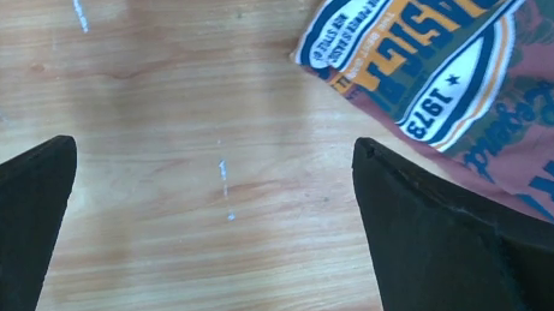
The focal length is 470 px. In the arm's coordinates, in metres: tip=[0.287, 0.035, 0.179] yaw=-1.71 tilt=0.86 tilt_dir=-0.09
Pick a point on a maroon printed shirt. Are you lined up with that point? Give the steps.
Maroon printed shirt: at (500, 7)
Spot straight below the gripper: (235, 115)
Offset right in the image ≈ 0.155 m
Offset up in the image ≈ 0.066 m
Image right, in the arm's axes = (cos(yaw), sin(yaw)) = (cos(-1.71), sin(-1.71)) = (-0.139, -0.990)
Image up, in the arm's axes = (-sin(yaw), cos(yaw)) = (0.990, -0.139)
Move = offset right × image right + offset up × image up = 0.155 × (-0.139, -0.990) + 0.066 × (0.990, -0.139) = (0.044, -0.163) m
New position = tip + move = (0.287, 0.035) + (0.044, -0.163) = (0.331, -0.128) m
Distance to move = √(0.044² + (-0.163)²) = 0.169 m
Lined up (within 0.02 m)? 0.169 ≥ 0.02, so no
